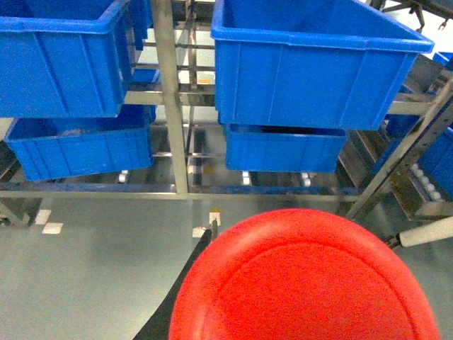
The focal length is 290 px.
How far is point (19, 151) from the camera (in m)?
0.892
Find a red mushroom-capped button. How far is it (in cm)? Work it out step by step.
Pixel: (304, 284)
Endpoints: (187, 274), (412, 274)
Size in pixels = 412 − 187 = 225 px
Real size ≈ 7.2 cm
Distance = focal length × real size ÷ size in pixels = 290 × 7.2 ÷ 225 = 9.3 cm
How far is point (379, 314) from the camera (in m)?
0.086
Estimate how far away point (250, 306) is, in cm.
8.8
